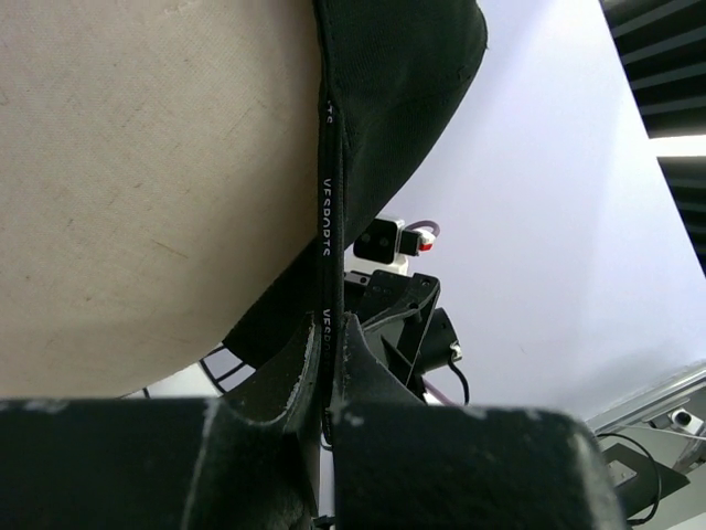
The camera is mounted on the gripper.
Q: between the spot at pixel (x=610, y=296) and the spot at pixel (x=490, y=414) which is further from camera
Answer in a sentence.
A: The farther one is the spot at pixel (x=610, y=296).
Q: between the spot at pixel (x=578, y=405) and the spot at pixel (x=602, y=63) which is further from camera
Answer in a sentence.
A: The farther one is the spot at pixel (x=578, y=405).
Q: between the spot at pixel (x=607, y=192) and the spot at pixel (x=398, y=384) which is further from camera
Answer in a sentence.
A: The farther one is the spot at pixel (x=607, y=192).
